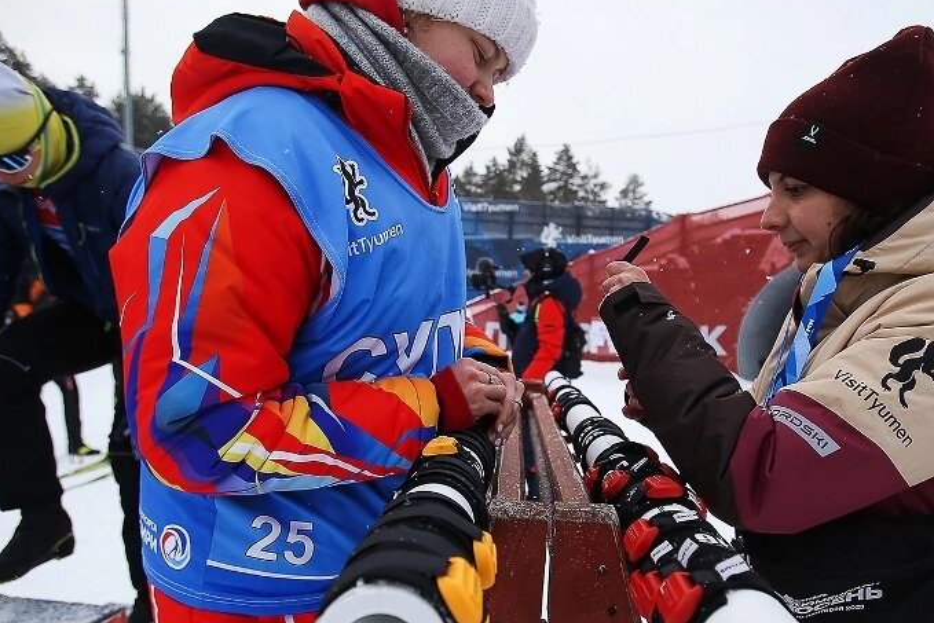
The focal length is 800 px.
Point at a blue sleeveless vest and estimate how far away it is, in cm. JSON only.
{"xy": [329, 344], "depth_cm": 103.8}
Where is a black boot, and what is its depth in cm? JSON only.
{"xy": [28, 546], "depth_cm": 197.1}
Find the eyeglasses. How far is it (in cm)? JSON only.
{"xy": [19, 156], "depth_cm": 169.2}
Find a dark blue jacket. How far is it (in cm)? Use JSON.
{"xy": [24, 233], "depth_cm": 188.1}
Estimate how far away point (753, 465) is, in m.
0.99
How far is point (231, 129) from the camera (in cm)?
94.6
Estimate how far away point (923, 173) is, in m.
1.15
